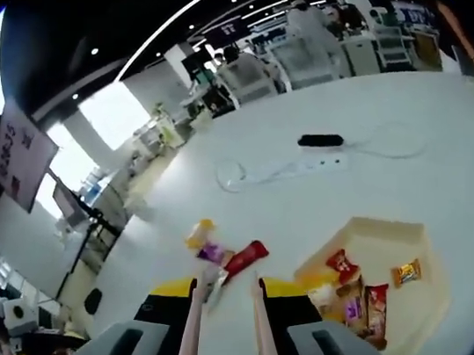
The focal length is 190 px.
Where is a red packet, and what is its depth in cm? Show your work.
Pixel: (255, 251)
Edges: (227, 270), (263, 246)
Size in the image = √((263 − 227)² + (270 − 246)²) = 43 px
True size ≈ 7.1 cm
Distance = focal length × true size ÷ size in the image = 190 × 7.1 ÷ 43 = 31.4 cm
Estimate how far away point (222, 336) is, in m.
0.22
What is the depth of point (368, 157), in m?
0.30
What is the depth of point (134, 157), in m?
4.45
